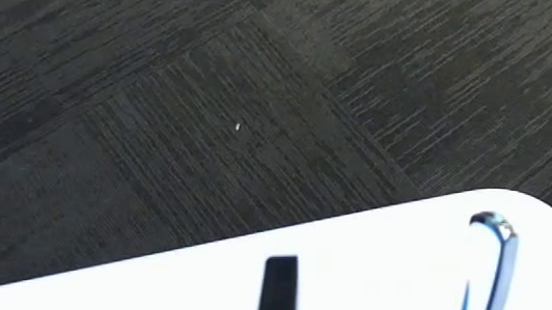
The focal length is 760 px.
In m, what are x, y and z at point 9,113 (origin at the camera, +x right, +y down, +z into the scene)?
(-0.368, -0.056, 1.089)

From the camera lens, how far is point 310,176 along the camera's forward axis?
108.0 centimetres

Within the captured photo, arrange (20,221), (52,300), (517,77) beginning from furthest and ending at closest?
(517,77), (20,221), (52,300)

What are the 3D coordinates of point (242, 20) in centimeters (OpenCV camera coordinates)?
(-5.1, -20.6, 119.6)

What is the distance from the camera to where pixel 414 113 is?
114.5cm

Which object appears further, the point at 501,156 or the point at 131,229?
the point at 501,156

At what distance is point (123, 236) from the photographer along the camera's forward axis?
101.8 cm

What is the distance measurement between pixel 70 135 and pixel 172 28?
230 mm

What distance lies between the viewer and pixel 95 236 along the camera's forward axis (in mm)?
1015

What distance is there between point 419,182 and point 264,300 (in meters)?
0.976

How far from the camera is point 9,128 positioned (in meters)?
1.079

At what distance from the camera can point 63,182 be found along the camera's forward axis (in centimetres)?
104.6

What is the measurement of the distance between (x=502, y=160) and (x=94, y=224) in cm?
59.2

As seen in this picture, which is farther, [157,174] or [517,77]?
[517,77]

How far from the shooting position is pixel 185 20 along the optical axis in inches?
46.72

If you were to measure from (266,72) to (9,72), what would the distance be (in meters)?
0.365

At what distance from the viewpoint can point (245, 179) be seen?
1.070m

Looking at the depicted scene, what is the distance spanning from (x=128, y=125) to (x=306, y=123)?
254 mm

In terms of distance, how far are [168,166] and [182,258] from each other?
2.472ft

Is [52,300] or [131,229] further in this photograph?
[131,229]

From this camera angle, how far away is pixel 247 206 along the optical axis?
1050 mm

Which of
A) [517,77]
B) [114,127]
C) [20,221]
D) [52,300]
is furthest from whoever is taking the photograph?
[517,77]

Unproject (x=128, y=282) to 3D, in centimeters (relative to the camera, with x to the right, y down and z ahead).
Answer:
(-6.1, 5.3, 31.6)
